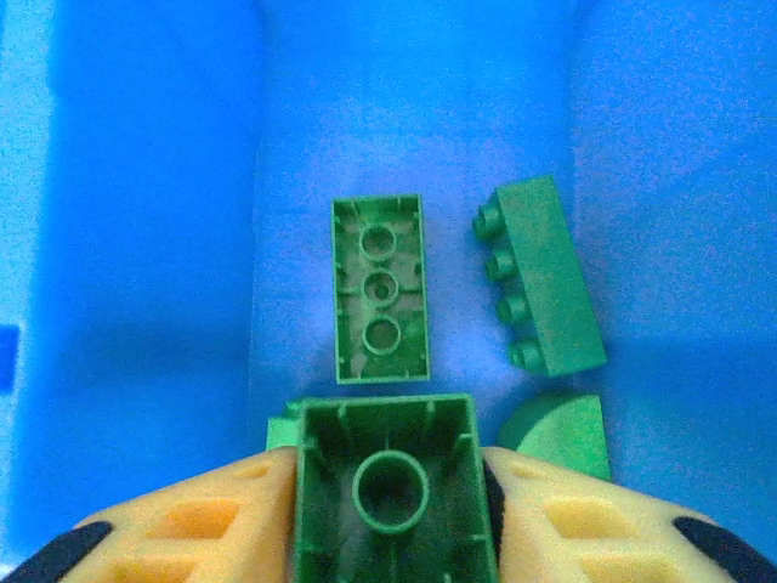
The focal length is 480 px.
Check whether the width of the green lego at pixel (536, 266) is under 4.4cm. True or false?
true
Compute the depth of the green brick at pixel (392, 507) in camera coordinates. I need it in centimeters. Number only.
10.0
Determine the length of the green lego at pixel (536, 266). I need it in centimeters. Number only.
6.4
the blue bin vs the green lego at pixel (536, 266), which is further away
green lego
